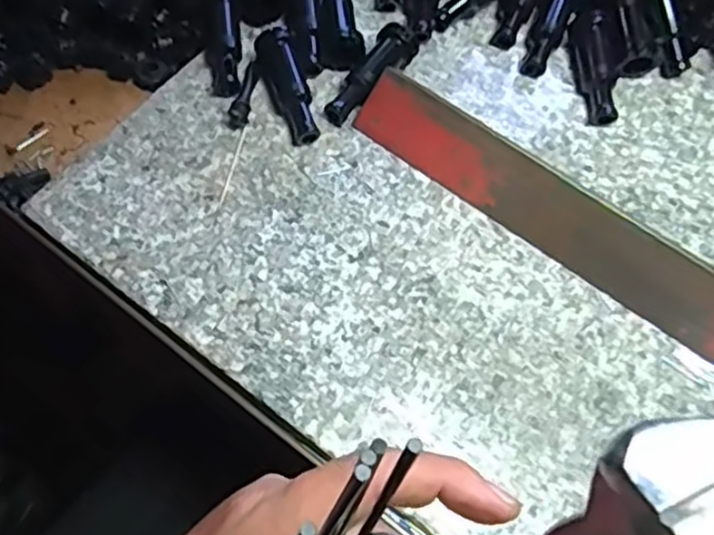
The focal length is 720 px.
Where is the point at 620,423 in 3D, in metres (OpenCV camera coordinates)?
(0.117, 0.071, 0.347)

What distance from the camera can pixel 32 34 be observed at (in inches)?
15.96

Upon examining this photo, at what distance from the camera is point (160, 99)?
0.388m

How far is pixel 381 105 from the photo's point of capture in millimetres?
397

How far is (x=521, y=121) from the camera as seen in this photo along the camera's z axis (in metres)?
0.424

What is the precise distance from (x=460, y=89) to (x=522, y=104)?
0.036 meters

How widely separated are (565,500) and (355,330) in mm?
115

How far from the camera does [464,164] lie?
0.392 metres

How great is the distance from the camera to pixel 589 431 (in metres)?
0.342

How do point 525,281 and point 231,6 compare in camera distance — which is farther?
point 231,6

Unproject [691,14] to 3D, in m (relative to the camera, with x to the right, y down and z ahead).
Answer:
(0.197, -0.150, 0.460)

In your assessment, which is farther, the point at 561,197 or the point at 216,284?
the point at 561,197

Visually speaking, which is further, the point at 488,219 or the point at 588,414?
the point at 488,219

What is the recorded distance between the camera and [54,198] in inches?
13.72

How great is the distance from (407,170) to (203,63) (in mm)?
132

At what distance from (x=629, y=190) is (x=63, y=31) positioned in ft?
1.092

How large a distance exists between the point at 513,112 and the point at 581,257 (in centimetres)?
9.8

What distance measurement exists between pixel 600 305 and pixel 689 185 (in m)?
0.101

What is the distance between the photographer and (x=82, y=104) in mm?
412

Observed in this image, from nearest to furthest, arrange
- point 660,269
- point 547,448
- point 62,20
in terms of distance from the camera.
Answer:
point 547,448, point 660,269, point 62,20

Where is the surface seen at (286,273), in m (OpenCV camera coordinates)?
(-0.035, 0.003, 0.352)

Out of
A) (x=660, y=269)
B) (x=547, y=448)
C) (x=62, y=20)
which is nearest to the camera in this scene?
(x=547, y=448)

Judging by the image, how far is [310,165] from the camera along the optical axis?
1.263 ft
